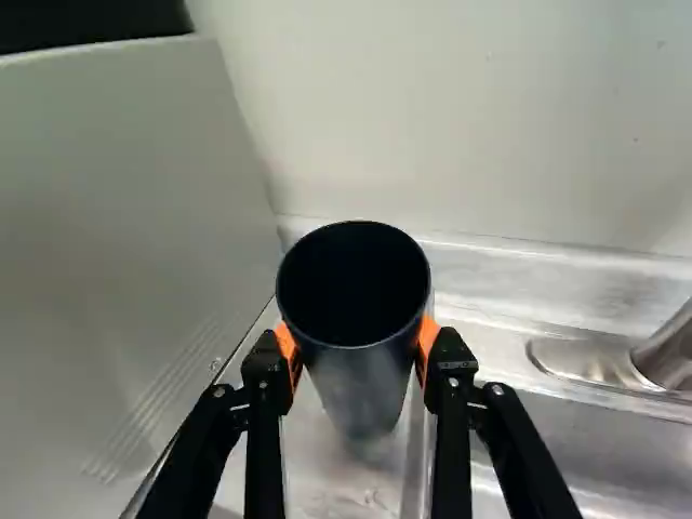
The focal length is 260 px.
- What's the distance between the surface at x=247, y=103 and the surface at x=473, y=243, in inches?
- ~13.8 in.
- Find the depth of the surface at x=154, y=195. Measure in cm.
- ~20.1 cm.
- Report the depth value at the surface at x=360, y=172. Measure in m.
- ~0.351 m.
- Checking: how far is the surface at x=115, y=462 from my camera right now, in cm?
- ~20.1 cm.
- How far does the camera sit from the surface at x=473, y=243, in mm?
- ~350 mm.
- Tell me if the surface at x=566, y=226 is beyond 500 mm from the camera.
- No.
